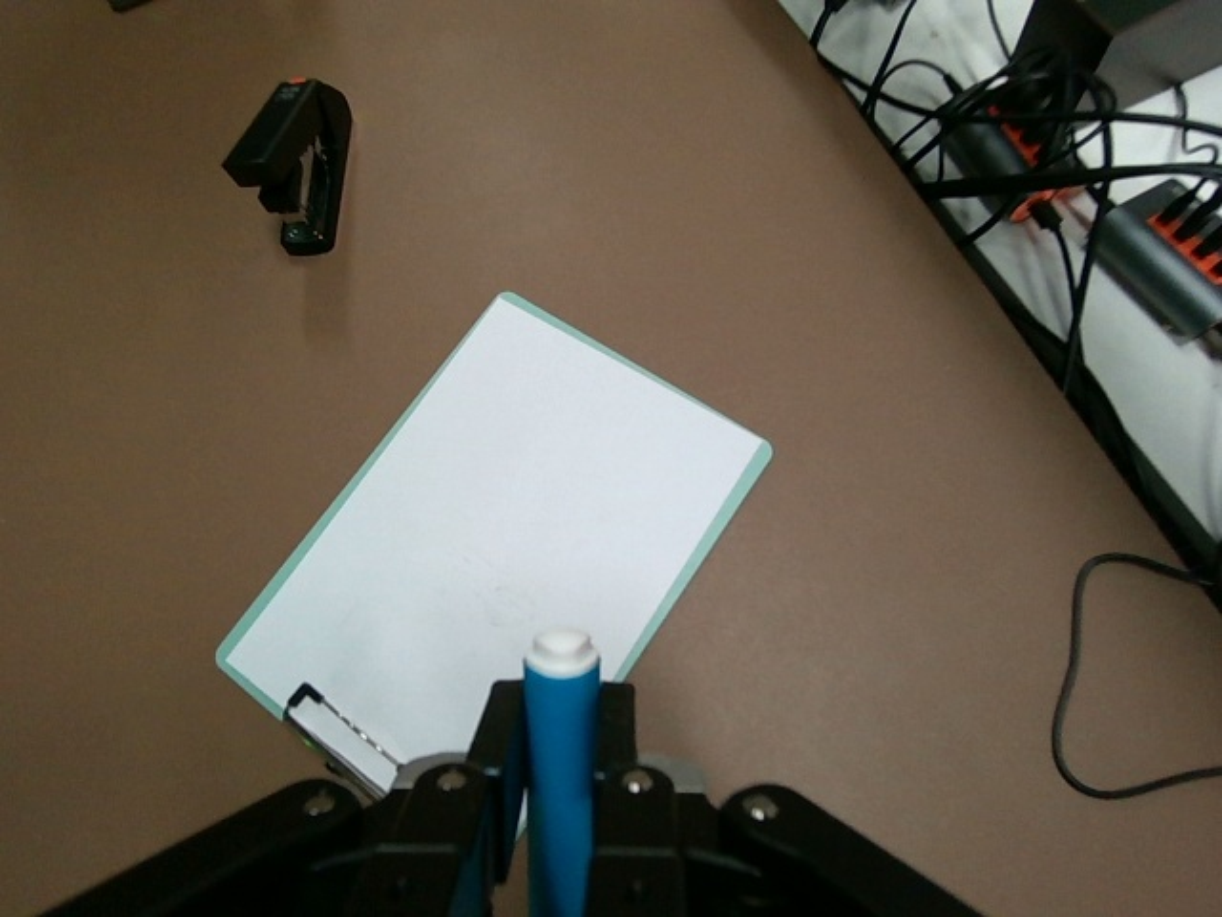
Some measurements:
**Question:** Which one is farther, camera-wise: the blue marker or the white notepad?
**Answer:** the white notepad

